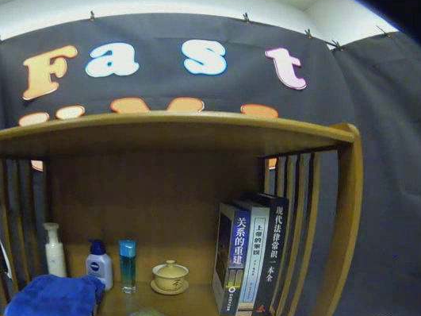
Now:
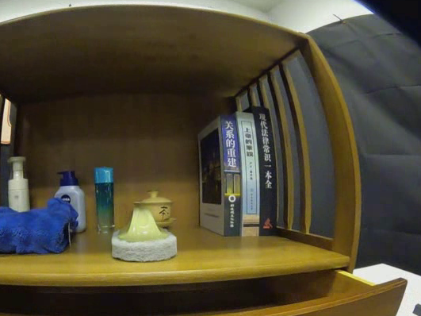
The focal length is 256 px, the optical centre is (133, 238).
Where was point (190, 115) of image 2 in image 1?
[216, 176]
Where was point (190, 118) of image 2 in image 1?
[216, 180]
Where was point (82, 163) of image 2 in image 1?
[110, 223]
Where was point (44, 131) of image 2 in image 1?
[74, 190]
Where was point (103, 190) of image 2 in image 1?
[126, 260]
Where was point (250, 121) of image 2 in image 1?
[265, 217]
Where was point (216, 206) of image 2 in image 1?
[220, 285]
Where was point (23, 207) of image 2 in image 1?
[60, 272]
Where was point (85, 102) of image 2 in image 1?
[110, 160]
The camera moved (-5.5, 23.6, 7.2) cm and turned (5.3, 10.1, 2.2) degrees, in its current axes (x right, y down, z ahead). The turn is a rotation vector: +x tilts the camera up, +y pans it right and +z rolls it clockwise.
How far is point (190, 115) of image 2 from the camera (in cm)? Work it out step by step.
Match in image 1: (216, 176)
Lens distortion: too large to triangulate
Estimated depth ≈ 56.9 cm
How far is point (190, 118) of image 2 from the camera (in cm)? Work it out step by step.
Match in image 1: (216, 180)
Lens distortion: too large to triangulate
Estimated depth ≈ 57.0 cm
